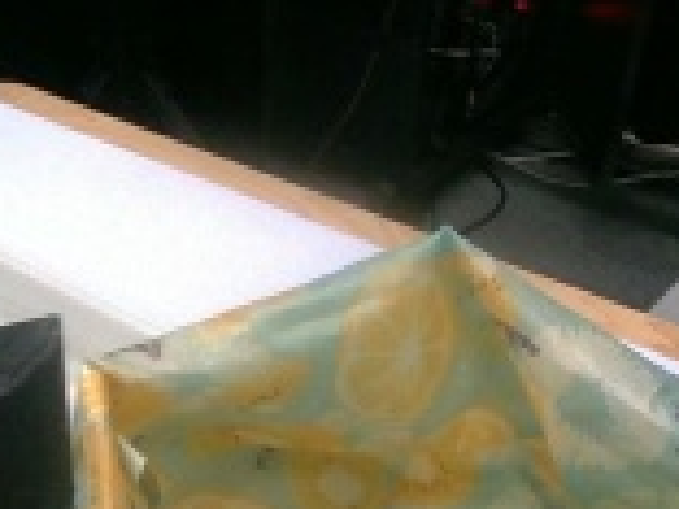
The z-distance from the camera to the surface at (367, 23) is 5.3 feet.
The depth of the surface at (450, 2) is 6.1 feet.
In terms of distance to the camera, between the surface at (489, 311) and the surface at (354, 141) the larger belongs to the surface at (354, 141).
Comparing the surface at (202, 224) with the surface at (102, 28), the nearer to the camera is the surface at (202, 224).
The surface at (202, 224) and the surface at (102, 28) are 3.9 feet apart.
Seen from the camera, the surface at (332, 93) lies at a depth of 5.6 feet.
